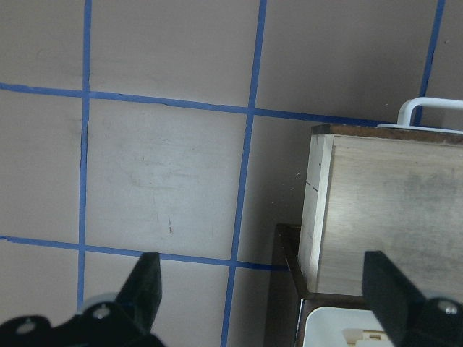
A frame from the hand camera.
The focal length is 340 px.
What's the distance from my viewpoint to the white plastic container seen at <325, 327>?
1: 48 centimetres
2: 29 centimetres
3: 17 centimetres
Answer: 2
